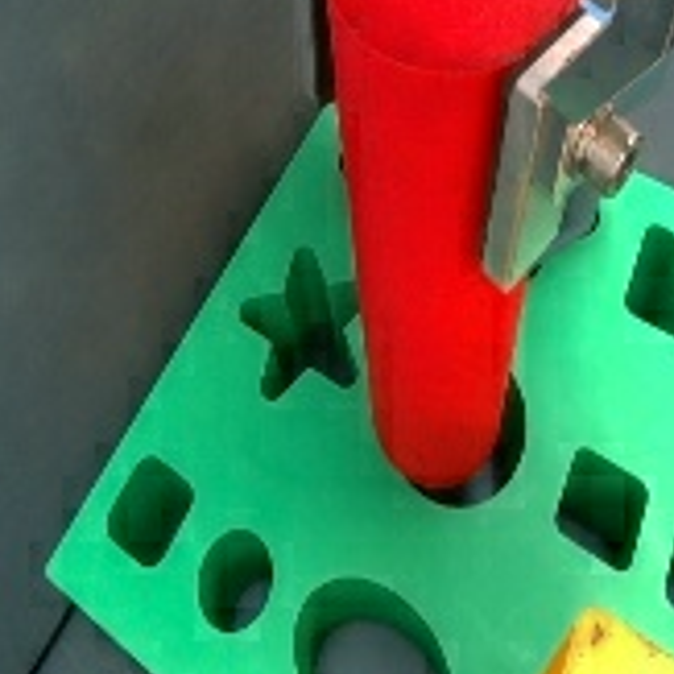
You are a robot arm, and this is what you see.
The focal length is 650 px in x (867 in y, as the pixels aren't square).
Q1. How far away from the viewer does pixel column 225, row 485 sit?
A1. ~24.8 cm

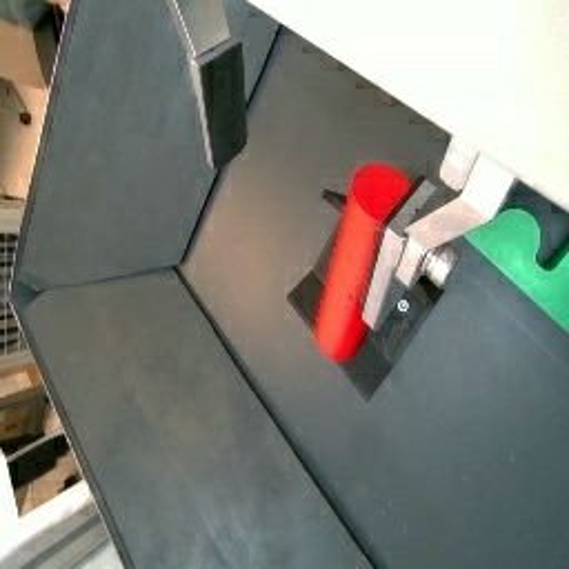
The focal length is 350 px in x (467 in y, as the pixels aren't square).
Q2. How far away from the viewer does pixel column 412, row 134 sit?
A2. ~34.4 cm

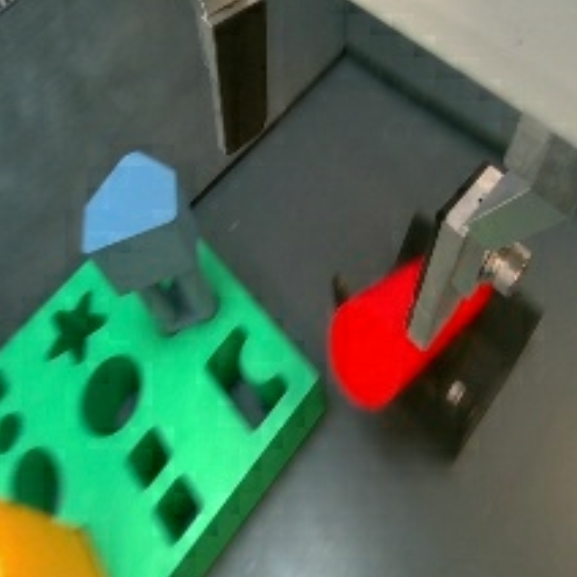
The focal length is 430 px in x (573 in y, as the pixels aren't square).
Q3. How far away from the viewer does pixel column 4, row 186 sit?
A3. ~41.0 cm

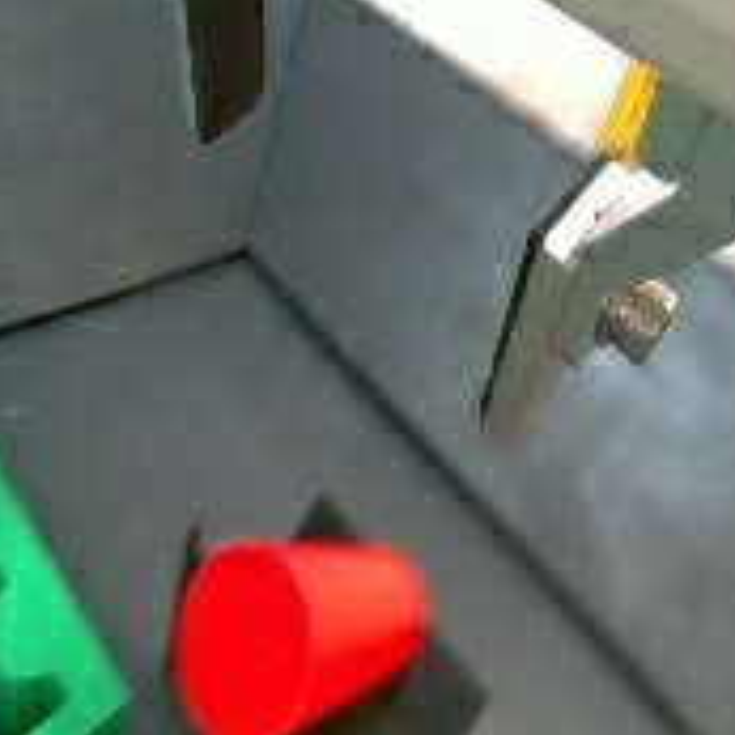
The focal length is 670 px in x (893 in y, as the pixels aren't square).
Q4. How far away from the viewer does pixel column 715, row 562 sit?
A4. ~42.4 cm

